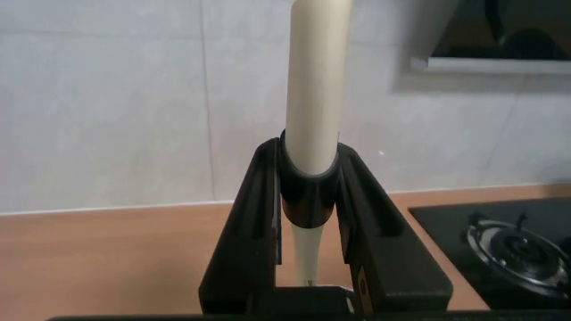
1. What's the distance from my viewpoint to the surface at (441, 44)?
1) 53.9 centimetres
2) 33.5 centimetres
1)
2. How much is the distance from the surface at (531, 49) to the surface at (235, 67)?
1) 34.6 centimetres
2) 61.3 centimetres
2)
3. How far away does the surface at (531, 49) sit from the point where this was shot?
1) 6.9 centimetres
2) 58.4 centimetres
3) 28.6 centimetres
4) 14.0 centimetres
2)
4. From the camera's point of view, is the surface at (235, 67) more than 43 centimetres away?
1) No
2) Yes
2)
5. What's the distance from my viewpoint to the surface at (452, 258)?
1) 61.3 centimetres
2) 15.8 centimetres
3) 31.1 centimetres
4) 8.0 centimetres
1)
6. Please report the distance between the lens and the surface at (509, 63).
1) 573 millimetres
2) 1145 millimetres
1)
